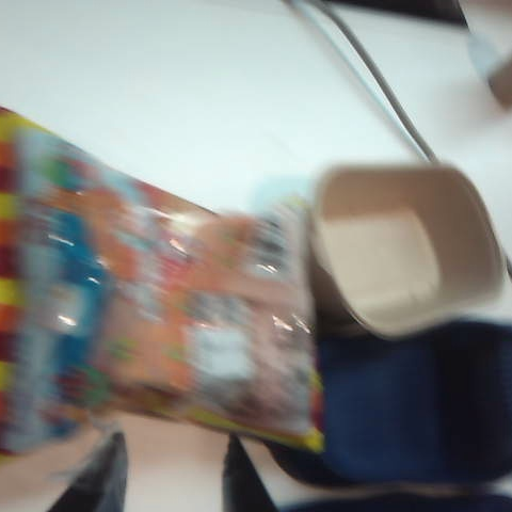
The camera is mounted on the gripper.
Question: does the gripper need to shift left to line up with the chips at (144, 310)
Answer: Yes

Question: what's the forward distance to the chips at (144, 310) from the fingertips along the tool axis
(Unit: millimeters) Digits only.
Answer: 94

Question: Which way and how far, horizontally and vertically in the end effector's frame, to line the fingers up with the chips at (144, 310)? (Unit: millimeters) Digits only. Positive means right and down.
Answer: [-22, 33]

